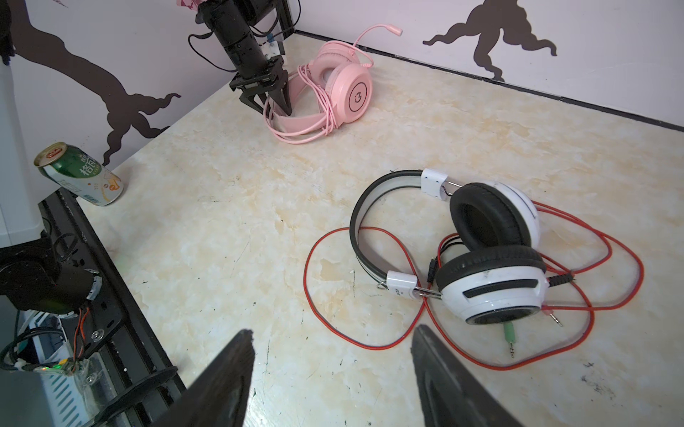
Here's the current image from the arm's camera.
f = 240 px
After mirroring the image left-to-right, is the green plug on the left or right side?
left
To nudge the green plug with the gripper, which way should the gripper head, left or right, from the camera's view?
right
